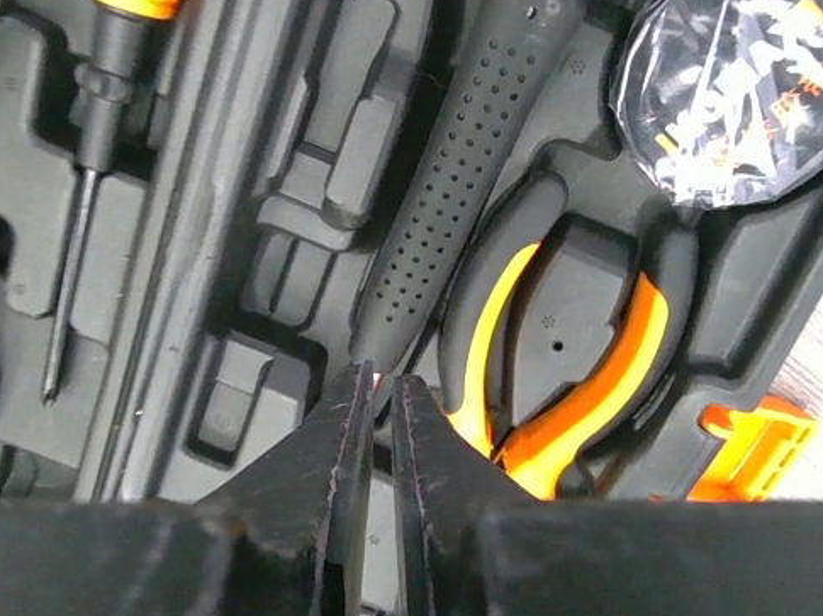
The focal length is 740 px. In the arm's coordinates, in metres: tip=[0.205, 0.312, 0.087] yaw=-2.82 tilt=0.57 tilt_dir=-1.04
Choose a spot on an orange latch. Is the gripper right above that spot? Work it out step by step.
Orange latch: pixel (757, 436)
Spot straight below the gripper: (407, 312)
Gap right in the image ≈ 0.100 m
Gap up in the image ≈ -0.040 m
Image right, in the arm's axes = (cos(yaw), sin(yaw)) = (cos(-2.82), sin(-2.82)) = (-0.949, -0.316)
Image up, in the arm's axes = (-sin(yaw), cos(yaw)) = (0.316, -0.949)
Move = gap right * image right + gap up * image up = 0.100 * (-0.949, -0.316) + (-0.040) * (0.316, -0.949) = (-0.108, 0.006) m
Goal = tip + move = (0.205, 0.312) + (-0.108, 0.006) = (0.097, 0.318) m
Distance to move = sqrt((-0.108)^2 + 0.006^2) = 0.108 m
Lined up (within 0.02 m)? 0.108 >= 0.02, so no
